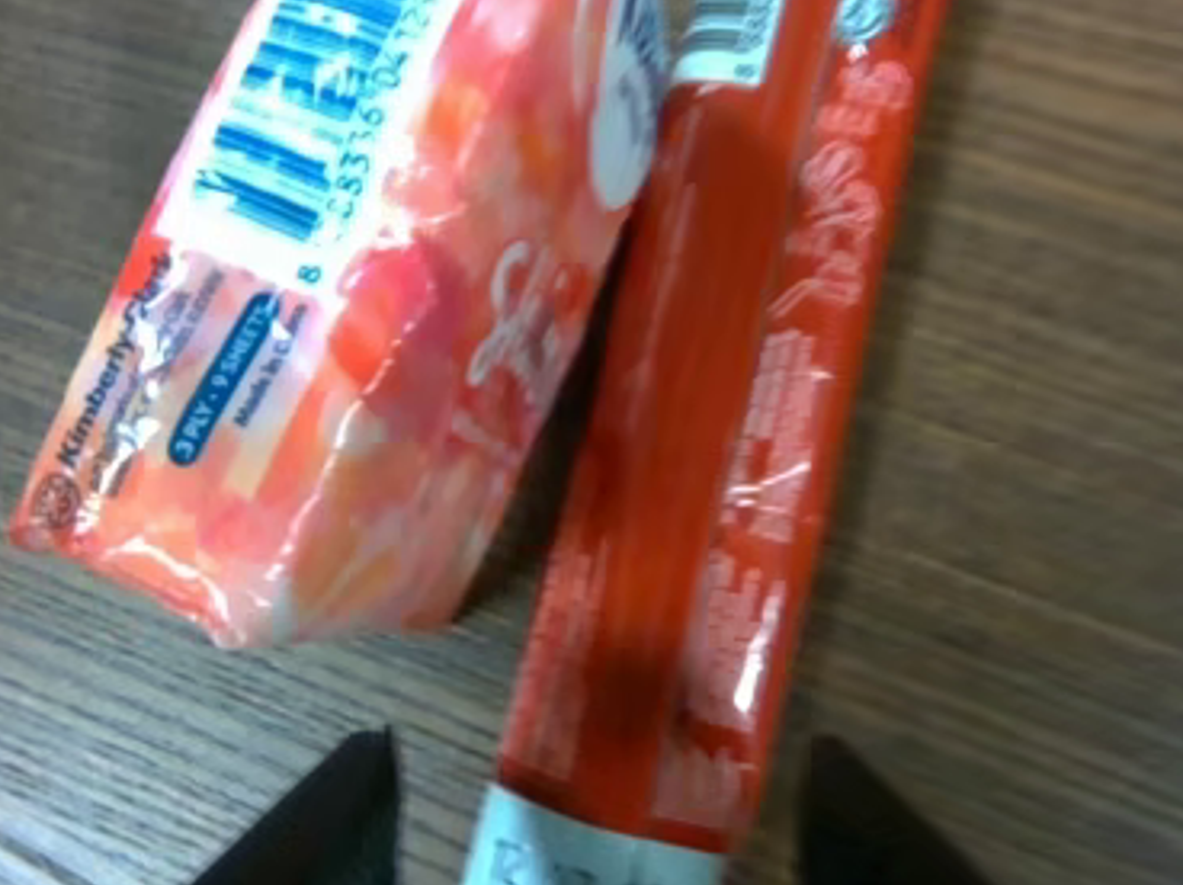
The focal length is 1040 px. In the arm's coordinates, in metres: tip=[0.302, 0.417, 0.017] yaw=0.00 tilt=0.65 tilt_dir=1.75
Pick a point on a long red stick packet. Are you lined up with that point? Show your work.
Long red stick packet: at (617, 819)
Where the gripper would land if it went straight down: (612, 763)
Gap right in the image ≈ 0.000 m
Gap up in the image ≈ -0.005 m
Image right, in the arm's axes = (cos(yaw), sin(yaw)) = (cos(0.00), sin(0.00)) = (1.000, 0.000)
Image up, in the arm's axes = (-sin(yaw), cos(yaw)) = (0.000, 1.000)
Move = gap right × image right + gap up × image up = 0.000 × (1.000, 0.000) + (-0.005) × (0.000, 1.000) = (0.000, -0.005) m
Goal = tip + move = (0.302, 0.417) + (0.000, -0.005) = (0.302, 0.412) m
Distance to move = √(0.000² + (-0.005)²) = 0.005 m
Lined up (within 0.02 m)? 0.005 < 0.02, so yes
